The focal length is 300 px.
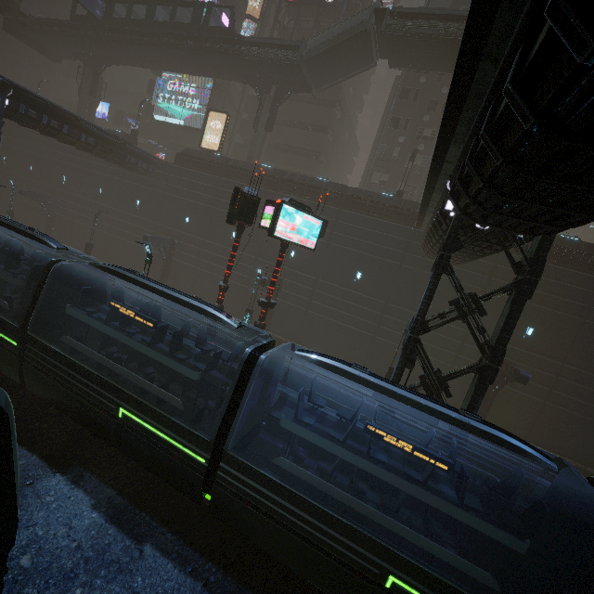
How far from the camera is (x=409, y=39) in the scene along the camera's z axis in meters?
23.7

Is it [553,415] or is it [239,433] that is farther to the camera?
[553,415]

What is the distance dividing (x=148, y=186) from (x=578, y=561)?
1435 inches

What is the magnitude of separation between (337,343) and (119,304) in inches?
730

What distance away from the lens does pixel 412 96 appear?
31.1 m

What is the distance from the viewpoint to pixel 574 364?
1977 centimetres

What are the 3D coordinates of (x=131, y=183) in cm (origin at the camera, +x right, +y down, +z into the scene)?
(-1749, -1200, 3136)

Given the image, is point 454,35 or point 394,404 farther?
point 454,35

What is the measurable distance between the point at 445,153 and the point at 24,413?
17.5 metres

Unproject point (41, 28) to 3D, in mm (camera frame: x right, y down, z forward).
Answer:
(-30994, -32569, 36000)

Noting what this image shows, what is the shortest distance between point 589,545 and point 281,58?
34046 millimetres

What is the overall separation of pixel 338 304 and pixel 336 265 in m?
3.25

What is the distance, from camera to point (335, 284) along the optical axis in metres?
25.0

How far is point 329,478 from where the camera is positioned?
9.09 metres

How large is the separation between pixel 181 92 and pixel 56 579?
164 feet

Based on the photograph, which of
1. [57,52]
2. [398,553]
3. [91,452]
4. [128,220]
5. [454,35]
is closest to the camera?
[398,553]

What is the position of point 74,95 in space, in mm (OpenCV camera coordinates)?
(-40720, -36979, 54406)

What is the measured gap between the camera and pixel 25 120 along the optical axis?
20.2m

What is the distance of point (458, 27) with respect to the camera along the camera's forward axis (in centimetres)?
2170

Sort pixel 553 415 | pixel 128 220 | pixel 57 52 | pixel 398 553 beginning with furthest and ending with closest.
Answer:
pixel 57 52 → pixel 128 220 → pixel 553 415 → pixel 398 553

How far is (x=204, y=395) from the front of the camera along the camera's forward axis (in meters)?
11.1

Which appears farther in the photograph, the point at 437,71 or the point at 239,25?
the point at 239,25

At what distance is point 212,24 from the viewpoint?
38156 millimetres
